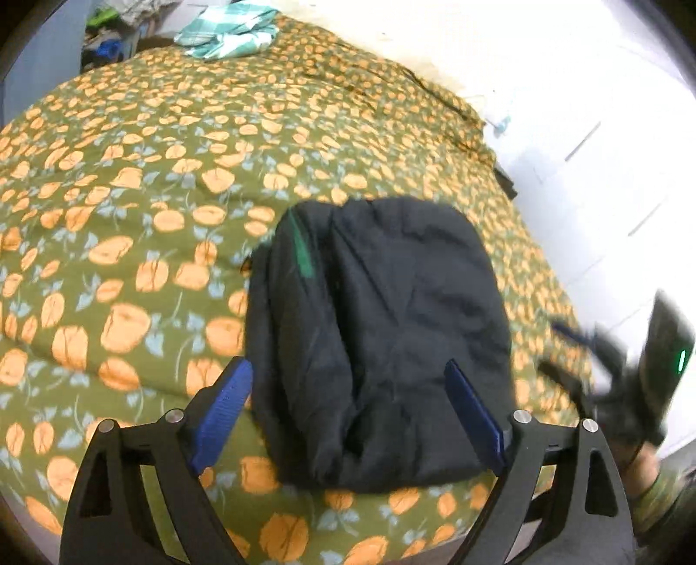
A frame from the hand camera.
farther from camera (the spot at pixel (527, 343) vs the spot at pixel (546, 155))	the spot at pixel (546, 155)
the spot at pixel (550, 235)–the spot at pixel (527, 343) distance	1404mm
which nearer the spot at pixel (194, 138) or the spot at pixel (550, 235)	the spot at pixel (194, 138)
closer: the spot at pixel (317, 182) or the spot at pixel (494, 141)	the spot at pixel (317, 182)
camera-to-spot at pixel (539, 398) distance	386mm
